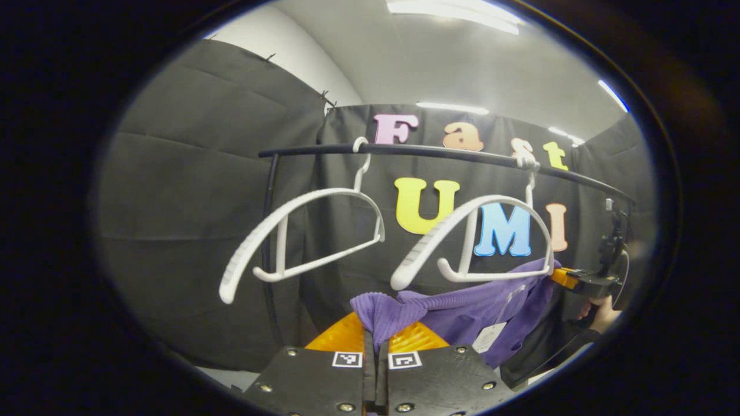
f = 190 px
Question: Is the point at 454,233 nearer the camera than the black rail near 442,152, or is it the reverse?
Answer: black rail near 442,152

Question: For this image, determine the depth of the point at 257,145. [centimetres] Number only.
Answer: 72

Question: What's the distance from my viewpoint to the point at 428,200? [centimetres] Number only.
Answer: 88

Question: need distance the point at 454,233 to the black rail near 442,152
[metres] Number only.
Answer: 0.66

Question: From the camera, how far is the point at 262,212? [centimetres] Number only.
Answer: 78

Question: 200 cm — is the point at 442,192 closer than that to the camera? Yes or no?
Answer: Yes

